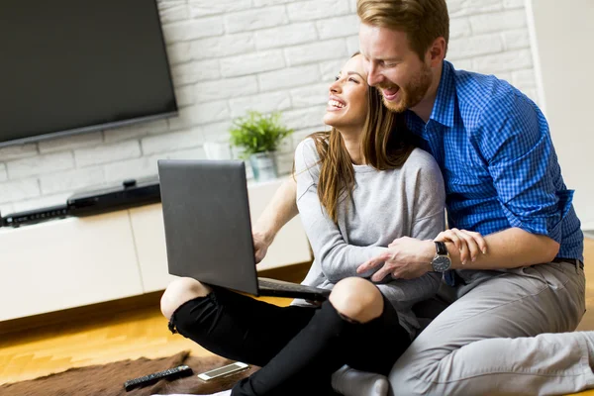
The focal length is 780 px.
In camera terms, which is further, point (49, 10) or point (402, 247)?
point (49, 10)

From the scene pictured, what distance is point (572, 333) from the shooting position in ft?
5.62

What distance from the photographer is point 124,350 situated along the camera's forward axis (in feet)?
9.43

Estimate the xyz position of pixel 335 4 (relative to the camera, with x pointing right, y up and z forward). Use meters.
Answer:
(0.18, 0.89, 3.60)

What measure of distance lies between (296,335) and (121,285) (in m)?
1.68

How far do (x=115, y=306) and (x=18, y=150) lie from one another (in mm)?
843

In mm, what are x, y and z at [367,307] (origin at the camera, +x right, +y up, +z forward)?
(147, -227, 1618)

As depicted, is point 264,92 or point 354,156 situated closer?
point 354,156

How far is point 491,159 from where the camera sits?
5.71 feet

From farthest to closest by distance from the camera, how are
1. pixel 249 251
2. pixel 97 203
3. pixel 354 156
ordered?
pixel 97 203 → pixel 354 156 → pixel 249 251

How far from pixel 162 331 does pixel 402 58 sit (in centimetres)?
173

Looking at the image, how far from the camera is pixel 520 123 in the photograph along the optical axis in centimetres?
170

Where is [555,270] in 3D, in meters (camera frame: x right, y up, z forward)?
(0.61, -0.17, 1.83)

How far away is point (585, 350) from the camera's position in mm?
1678

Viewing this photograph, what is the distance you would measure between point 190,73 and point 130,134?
395mm

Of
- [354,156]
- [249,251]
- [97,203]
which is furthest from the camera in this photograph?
[97,203]

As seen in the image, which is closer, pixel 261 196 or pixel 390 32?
pixel 390 32

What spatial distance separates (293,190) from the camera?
6.86 feet

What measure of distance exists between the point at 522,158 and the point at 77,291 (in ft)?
7.09

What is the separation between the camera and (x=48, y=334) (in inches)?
134

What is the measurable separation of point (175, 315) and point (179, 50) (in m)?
1.95

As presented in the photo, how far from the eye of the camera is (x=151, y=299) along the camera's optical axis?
3.57 m

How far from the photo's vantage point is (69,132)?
3.53m
